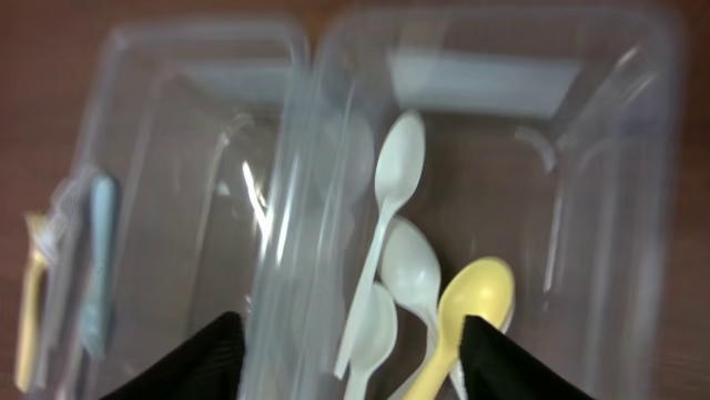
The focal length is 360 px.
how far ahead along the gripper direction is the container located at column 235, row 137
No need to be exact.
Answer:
Roughly 207 millimeters.
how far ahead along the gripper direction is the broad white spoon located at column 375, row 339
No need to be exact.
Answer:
Roughly 95 millimeters.
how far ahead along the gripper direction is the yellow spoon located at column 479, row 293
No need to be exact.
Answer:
Roughly 80 millimeters.
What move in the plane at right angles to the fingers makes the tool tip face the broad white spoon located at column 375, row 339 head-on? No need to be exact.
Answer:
Right 14 millimeters, then down 100 millimeters.
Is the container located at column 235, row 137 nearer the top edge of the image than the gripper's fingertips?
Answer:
Yes.
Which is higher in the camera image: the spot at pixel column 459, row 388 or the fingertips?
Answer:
The fingertips.
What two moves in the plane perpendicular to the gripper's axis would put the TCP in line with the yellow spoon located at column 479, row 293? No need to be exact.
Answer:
Right 67 millimeters, then down 53 millimeters.
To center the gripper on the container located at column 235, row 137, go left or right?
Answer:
Left.
